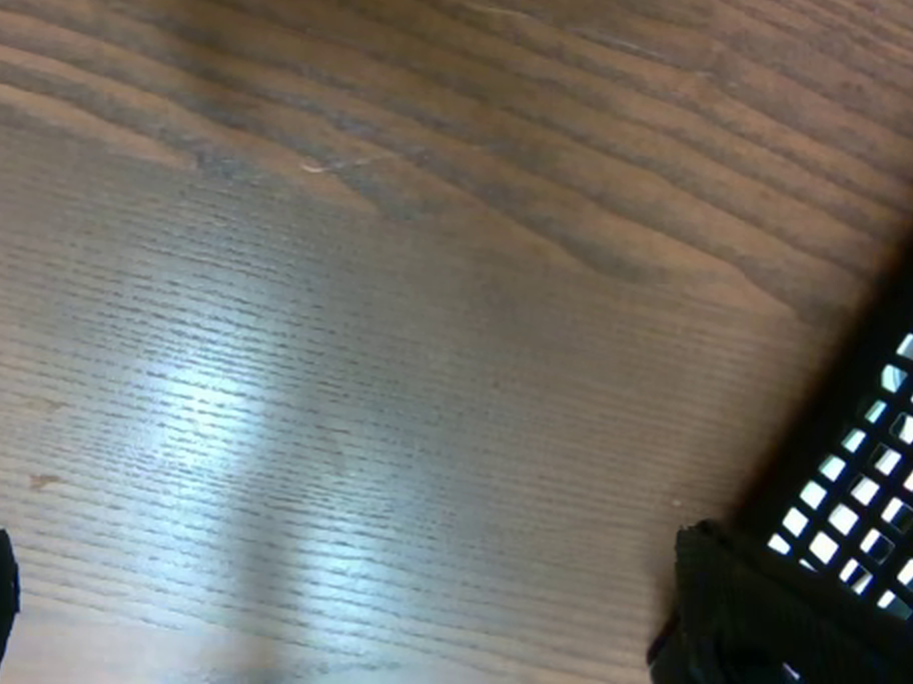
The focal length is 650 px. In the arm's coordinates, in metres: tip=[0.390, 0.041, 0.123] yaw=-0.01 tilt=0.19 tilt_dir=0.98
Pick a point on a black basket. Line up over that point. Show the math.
Black basket: at (873, 503)
Going straight down, the gripper lands at: (322, 309)
Offset right in the image ≈ 0.182 m
Offset up in the image ≈ -0.057 m
Image right, in the arm's axes = (cos(yaw), sin(yaw)) = (cos(-0.01), sin(-0.01)) = (1.000, -0.010)
Image up, in the arm's axes = (-sin(yaw), cos(yaw)) = (0.010, 1.000)
Move = offset right · image right + offset up · image up = 0.182 · (1.000, -0.010) + (-0.057) · (0.010, 1.000) = (0.181, -0.059) m
New position = tip + move = (0.390, 0.041) + (0.181, -0.059) = (0.571, -0.018) m
Length of the move = √(0.181² + (-0.059)²) = 0.190 m
Lined up to begin with (within 0.02 m)? 0.190 ≥ 0.02, so no
